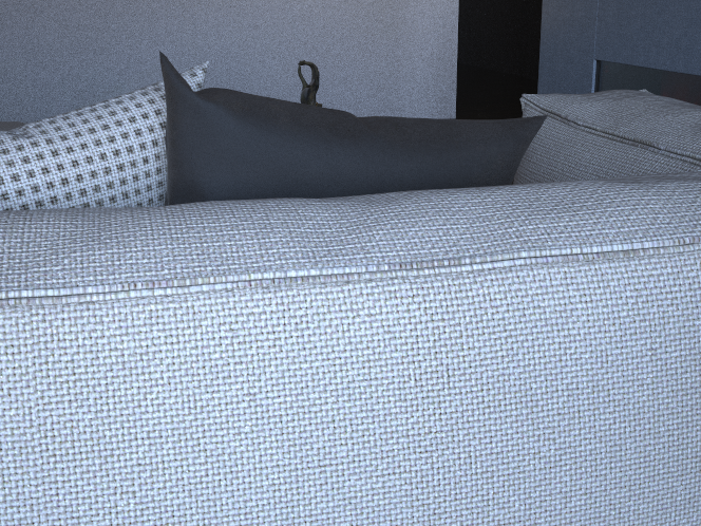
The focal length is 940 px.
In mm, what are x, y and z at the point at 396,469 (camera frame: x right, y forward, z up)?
(37, 762, -169)

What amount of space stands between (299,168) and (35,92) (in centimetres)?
497

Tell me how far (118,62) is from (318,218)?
16.7 ft

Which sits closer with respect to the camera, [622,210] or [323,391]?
[323,391]

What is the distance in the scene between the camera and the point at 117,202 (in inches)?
40.6

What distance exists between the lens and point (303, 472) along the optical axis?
2.45 ft

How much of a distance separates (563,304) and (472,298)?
0.26 feet

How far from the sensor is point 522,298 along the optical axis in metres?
0.78

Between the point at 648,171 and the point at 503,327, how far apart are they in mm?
637

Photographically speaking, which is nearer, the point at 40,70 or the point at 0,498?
the point at 0,498

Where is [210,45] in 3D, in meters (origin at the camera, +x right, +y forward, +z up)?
(-0.85, 5.70, 1.32)

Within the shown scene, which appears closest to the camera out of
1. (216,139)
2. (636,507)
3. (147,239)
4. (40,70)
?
(147,239)

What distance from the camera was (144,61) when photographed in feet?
18.5

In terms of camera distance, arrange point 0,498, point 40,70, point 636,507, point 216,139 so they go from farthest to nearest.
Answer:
1. point 40,70
2. point 216,139
3. point 636,507
4. point 0,498

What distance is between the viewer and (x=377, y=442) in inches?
29.8

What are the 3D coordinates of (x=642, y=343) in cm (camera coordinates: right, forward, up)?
(25, 81, -7)

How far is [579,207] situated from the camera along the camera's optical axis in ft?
2.82

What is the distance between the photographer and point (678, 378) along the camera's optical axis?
2.69 ft

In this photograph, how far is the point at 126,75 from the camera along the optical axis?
18.5 ft

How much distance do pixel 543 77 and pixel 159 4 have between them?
264 cm

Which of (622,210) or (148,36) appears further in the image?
(148,36)

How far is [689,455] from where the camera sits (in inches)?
32.7

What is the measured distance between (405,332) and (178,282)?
0.19 m
